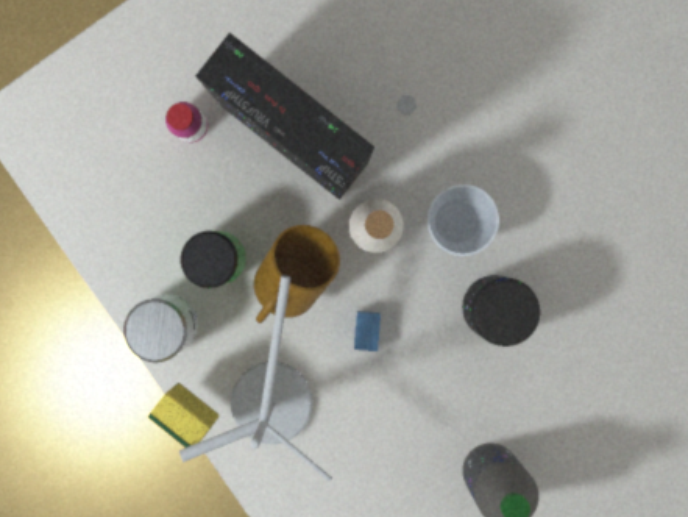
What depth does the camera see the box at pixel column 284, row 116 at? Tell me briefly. It's roughly 3.8ft from the lens.
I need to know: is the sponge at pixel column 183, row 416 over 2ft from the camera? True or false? true
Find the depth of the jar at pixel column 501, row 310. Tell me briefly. Roughly 4.3ft from the viewpoint.
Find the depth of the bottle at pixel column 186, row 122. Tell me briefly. Somewhere near 4.3ft.
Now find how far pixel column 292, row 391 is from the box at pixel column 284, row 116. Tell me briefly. Best guess: 1.3ft.
